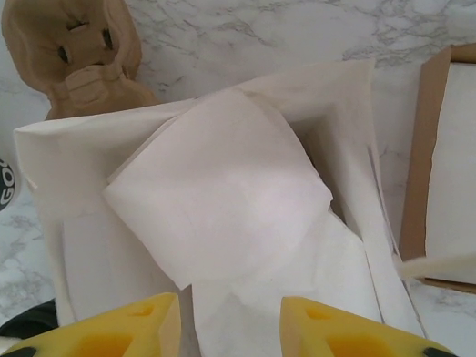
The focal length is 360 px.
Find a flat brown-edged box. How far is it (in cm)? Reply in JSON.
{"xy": [460, 152], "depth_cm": 34.2}
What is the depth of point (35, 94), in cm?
39.5
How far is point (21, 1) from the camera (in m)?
0.313
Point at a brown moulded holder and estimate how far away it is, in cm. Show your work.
Pixel: (73, 39)
Edge pixels: (16, 68), (133, 26)
Size in pixels = sqrt((133 - 16)^2 + (68 - 26)^2) = 124 px
Actual size ≈ 10.9 cm
Distance from the camera = focal length * actual size / size in pixels = 360 * 10.9 / 124 = 31.6 cm
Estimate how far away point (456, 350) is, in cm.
34.4
